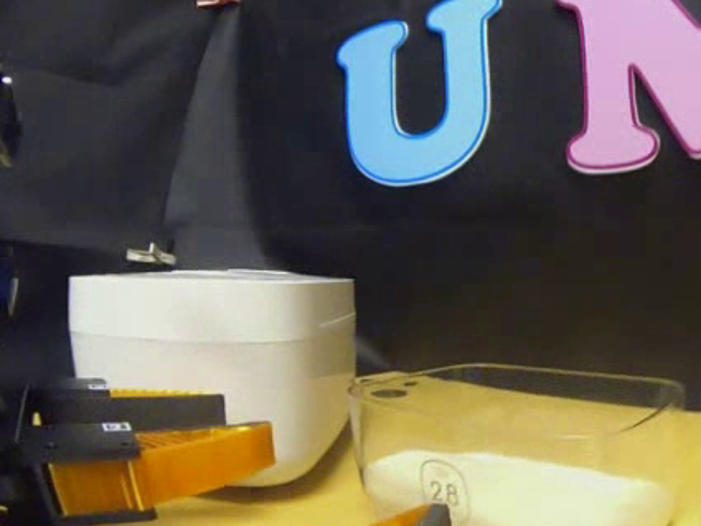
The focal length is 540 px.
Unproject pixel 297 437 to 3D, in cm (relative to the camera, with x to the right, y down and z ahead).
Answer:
(-5.3, 15.9, 42.3)

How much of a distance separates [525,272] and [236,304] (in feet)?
1.376

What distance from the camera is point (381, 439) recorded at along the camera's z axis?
0.301 m

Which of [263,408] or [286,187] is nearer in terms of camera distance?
[263,408]

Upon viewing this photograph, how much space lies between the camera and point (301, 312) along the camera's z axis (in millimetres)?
433

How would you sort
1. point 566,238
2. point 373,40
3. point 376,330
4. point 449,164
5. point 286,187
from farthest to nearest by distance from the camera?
point 286,187
point 376,330
point 373,40
point 449,164
point 566,238

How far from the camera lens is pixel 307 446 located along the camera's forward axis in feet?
1.403

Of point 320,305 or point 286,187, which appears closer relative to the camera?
point 320,305

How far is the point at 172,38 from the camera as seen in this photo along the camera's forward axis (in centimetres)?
111.4

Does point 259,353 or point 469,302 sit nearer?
point 259,353

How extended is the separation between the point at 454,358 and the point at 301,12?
82.0cm

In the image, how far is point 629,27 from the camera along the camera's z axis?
515 mm

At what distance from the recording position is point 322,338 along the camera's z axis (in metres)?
0.456

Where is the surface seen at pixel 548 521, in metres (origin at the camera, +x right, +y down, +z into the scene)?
(0.089, 0.151, 0.226)

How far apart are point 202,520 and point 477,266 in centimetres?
52.6

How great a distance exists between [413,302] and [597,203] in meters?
0.354

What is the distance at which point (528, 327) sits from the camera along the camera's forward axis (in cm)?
69.3

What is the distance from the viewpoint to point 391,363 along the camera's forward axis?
2.990 feet

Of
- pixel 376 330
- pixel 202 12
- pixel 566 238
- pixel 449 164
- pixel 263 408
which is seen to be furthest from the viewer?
pixel 202 12

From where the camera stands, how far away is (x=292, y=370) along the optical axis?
427 millimetres

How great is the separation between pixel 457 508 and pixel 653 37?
1.935ft

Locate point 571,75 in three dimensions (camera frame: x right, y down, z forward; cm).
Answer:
(25.7, -27.5, 58.5)

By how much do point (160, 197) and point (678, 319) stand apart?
3.407 feet
